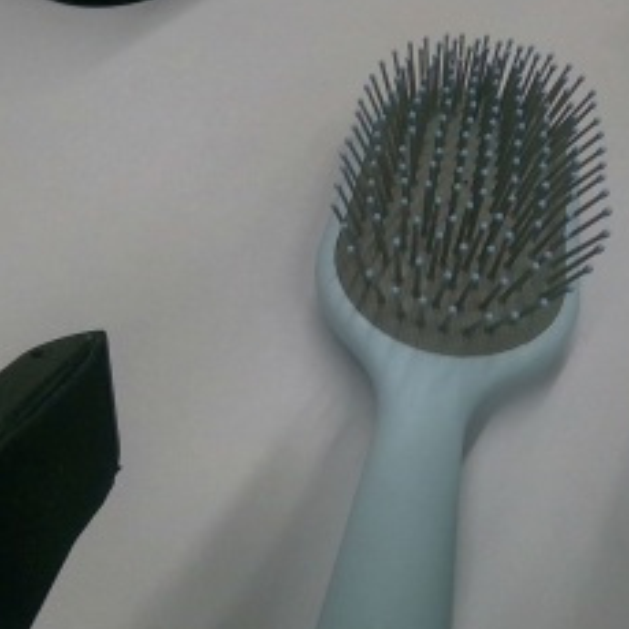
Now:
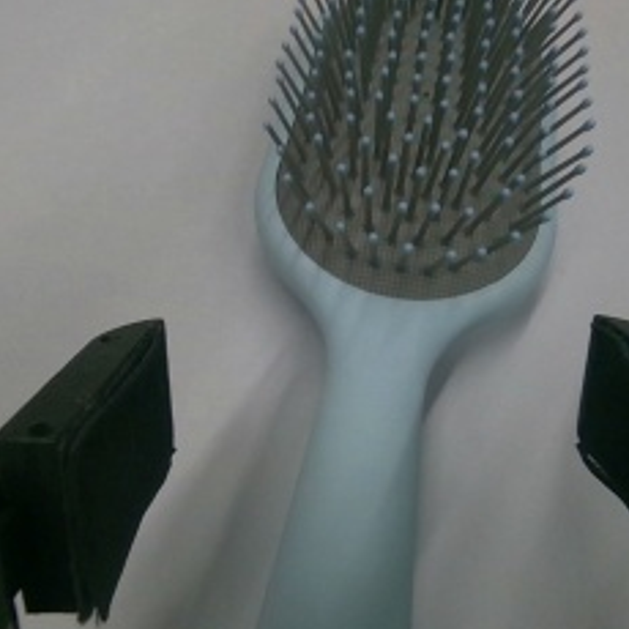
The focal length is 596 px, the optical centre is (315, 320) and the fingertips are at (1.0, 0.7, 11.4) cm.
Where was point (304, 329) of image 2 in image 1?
[356, 380]
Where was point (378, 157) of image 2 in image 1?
[426, 234]
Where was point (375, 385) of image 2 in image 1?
[420, 429]
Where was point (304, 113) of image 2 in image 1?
[362, 196]
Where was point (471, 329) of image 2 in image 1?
[504, 385]
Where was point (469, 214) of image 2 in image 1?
[503, 284]
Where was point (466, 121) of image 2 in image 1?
[500, 206]
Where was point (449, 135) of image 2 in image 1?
[487, 217]
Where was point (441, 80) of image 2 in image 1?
[479, 172]
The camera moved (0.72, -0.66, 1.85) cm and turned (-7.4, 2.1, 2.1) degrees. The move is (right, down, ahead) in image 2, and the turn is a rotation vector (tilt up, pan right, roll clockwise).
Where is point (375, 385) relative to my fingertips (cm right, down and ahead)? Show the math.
Same point in image 1: (420, 429)
Lens distortion: small
With the camera's turn undone = (420, 429) rotated by (7.4, -2.1, -2.1) degrees = (399, 347)
Parallax in y = 347 - 385 = -38 px
Pixels from centre = 347 - 320 = 27 px
Depth = (focal length * move down - pixels from centre * move ahead) / parallax = (596 * (-0.66) - 27 * 1.85) / (-38) = (-393.36 - 49.95) / (-38) = -443.31 / (-38) = 11.7 cm
Right of the camera = (x - centre x) * depth / focal length = (375 - 315) * 11.7 / 596 = 1.2 cm
Down from the camera = (y - centre y) * depth / focal length = (385 - 320) * 11.7 / 596 = 1.3 cm
From the fingertips = (right, down, depth) - fingertips = (1.2, 1.3, 11.7) - (1.0, 0.7, 11.4) = (0.2, 0.6, 0.3) cm
Would the fingertips close on that exact spot? yes
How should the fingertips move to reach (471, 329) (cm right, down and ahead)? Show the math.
Same point in image 1: (504, 385)
Lens distortion: small
With the camera's turn undone = (504, 385) rotated by (7.4, -2.1, -2.1) degrees = (480, 301)
Parallax in y = 301 - 329 = -28 px
Pixels from centre = 301 - 320 = -19 px
Depth = (focal length * move down - pixels from centre * move ahead) / parallax = (596 * (-0.66) - (-19) * 1.85) / (-28) = (-393.36 - (-35.15)) / (-28) = -358.21 / (-28) = 12.8 cm
Right of the camera = (x - centre x) * depth / focal length = (471 - 315) * 12.8 / 596 = 3.4 cm
Down from the camera = (y - centre y) * depth / focal length = (329 - 320) * 12.8 / 596 = 0.2 cm
From the fingertips = (right, down, depth) - fingertips = (3.4, 0.2, 12.8) - (1.0, 0.7, 11.4) = (2.4, -0.5, 1.4) cm
Would the fingertips close on that exact spot? no
